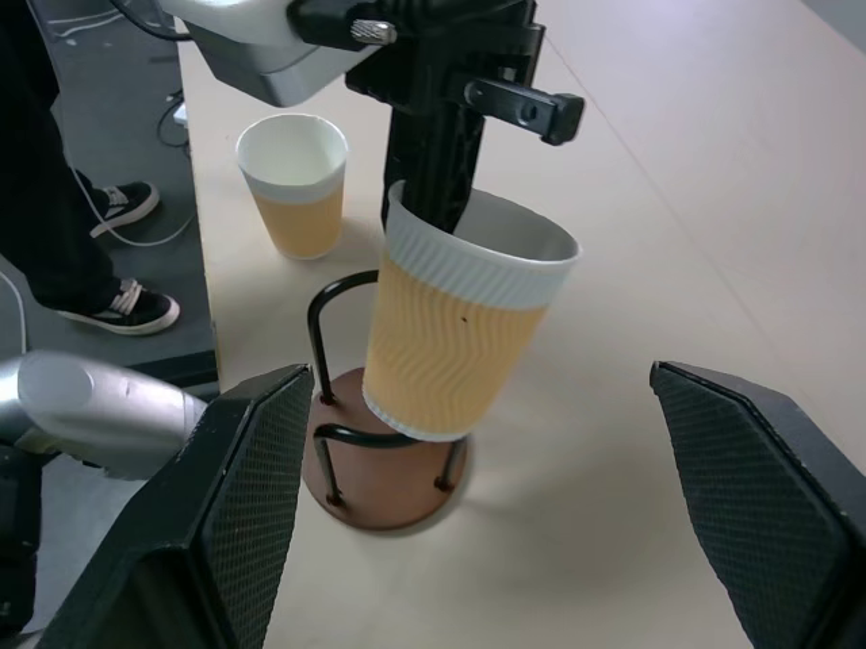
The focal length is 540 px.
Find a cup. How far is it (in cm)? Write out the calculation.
Position in the image: (290, 154)
Edge pixels: (249, 186), (343, 186)
Apparent span = 343 − 249 = 94 px
Physical span ≈ 6.1 cm
Depth = focal length × physical span / apparent span = 540 × 6.1 / 94 = 35.0 cm
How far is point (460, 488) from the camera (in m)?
0.328
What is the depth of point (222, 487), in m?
0.064
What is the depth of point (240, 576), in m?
0.067
